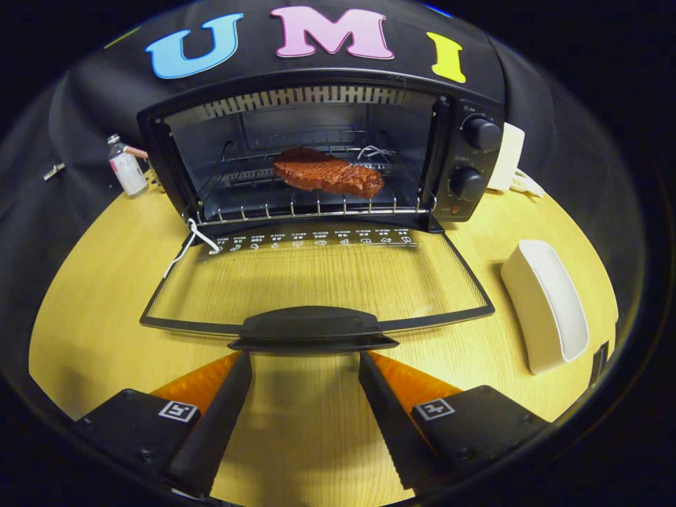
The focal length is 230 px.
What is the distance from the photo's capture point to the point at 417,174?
0.221 metres

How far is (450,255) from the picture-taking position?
0.227m

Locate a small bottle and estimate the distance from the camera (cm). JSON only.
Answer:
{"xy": [126, 166], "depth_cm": 30.3}

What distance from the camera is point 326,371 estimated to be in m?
0.148

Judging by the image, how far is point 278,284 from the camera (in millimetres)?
207

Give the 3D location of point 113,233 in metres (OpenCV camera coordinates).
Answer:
(-0.401, -0.050, 0.266)

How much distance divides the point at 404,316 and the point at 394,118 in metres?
0.257

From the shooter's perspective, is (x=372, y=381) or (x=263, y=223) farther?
(x=263, y=223)

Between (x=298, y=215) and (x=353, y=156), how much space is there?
0.491ft

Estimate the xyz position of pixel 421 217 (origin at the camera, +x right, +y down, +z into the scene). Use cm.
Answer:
(9.2, -4.5, 23.7)

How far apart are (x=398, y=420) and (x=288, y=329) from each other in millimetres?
96

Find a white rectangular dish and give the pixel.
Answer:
(546,304)

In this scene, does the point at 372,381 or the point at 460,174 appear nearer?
the point at 372,381

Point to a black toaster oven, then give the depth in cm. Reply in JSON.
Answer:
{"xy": [467, 151], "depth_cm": 17.1}

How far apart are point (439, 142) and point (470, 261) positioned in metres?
0.145

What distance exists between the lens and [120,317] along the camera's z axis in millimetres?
158

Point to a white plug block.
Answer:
(509, 158)

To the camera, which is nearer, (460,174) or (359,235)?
(460,174)

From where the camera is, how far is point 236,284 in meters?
0.205

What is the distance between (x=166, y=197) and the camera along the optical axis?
1.113 feet

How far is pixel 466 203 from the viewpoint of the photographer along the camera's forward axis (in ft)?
0.728
